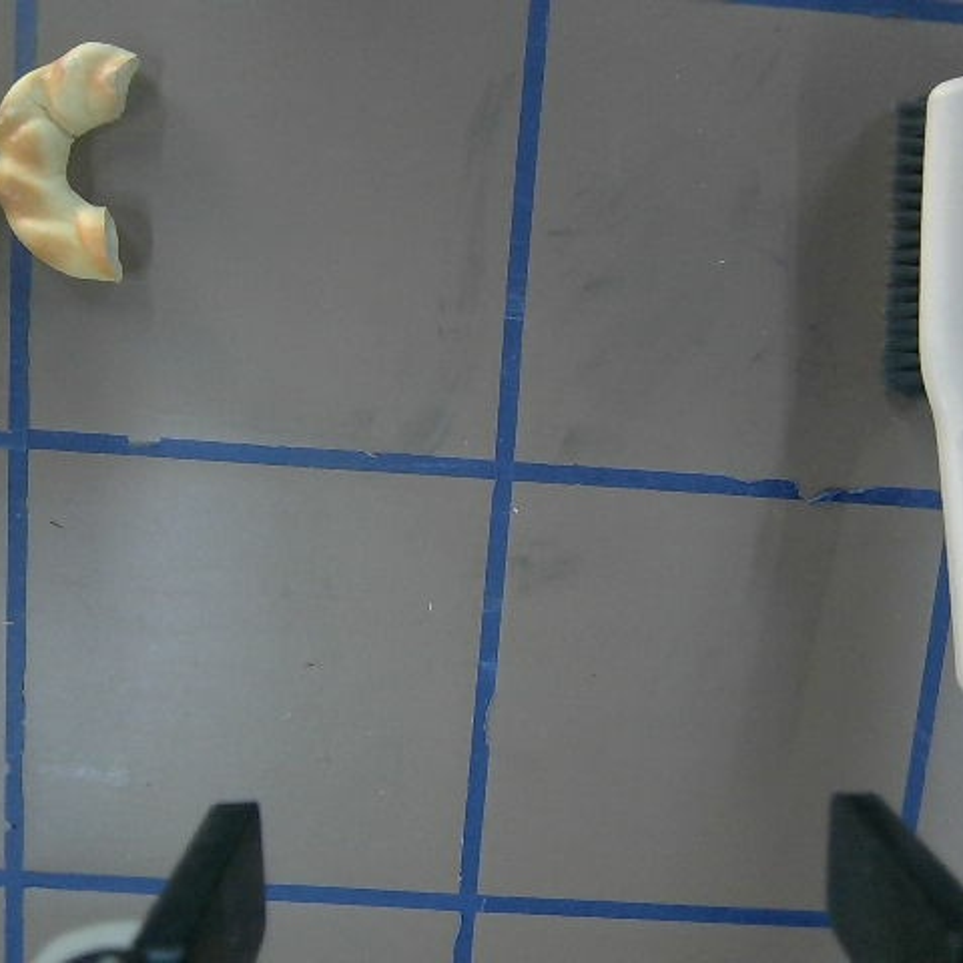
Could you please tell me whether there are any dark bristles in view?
Yes, there are dark bristles on the right side of the photo.
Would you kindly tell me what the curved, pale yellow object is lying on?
It is lying on the grey surface, partly over a strip of blue tape.
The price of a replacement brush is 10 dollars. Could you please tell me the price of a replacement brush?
10 dollars
Align with the white brush @ (x=959, y=362): left or right? Reply in plain English.
Right.
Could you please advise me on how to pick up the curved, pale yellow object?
Please grip it gently around the middle of its curve so that it isn't squashed or dropped.
